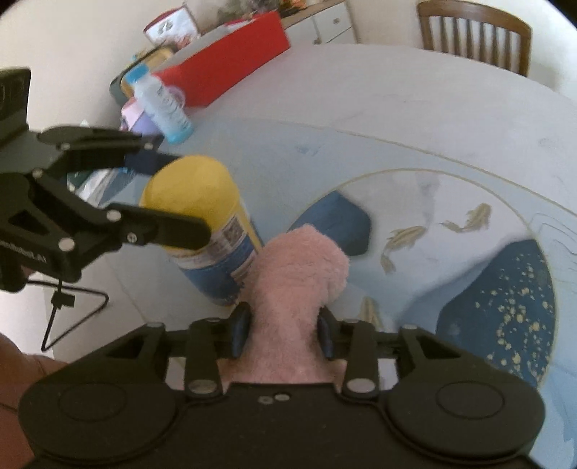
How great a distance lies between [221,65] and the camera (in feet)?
1.390

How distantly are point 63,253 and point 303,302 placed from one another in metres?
0.104

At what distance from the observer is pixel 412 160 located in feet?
0.759

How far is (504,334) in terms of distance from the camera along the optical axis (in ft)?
0.426

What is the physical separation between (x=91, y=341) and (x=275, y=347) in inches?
11.52

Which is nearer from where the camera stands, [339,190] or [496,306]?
[496,306]

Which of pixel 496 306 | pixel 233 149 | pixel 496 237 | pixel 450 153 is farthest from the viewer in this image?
pixel 233 149

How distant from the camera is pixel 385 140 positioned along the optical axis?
10.10 inches

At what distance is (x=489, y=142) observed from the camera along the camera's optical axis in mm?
209

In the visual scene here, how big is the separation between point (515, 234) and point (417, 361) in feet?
0.605

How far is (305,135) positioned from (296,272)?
0.225 metres

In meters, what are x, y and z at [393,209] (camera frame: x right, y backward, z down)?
(0.090, -0.212, -0.032)

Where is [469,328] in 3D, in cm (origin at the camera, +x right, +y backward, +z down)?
(12.3, -14.4, 5.4)

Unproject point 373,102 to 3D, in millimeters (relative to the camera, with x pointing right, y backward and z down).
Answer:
(112, -297, -186)

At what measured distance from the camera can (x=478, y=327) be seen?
142 mm

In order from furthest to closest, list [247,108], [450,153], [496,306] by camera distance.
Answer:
[247,108]
[450,153]
[496,306]

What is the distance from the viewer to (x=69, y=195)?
0.092m

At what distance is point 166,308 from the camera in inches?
9.34

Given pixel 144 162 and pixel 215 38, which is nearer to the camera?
pixel 144 162

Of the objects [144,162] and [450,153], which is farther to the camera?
[450,153]

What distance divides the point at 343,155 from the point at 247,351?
0.734ft

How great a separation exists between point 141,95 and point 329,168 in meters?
0.307

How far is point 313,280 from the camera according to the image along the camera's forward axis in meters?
0.131
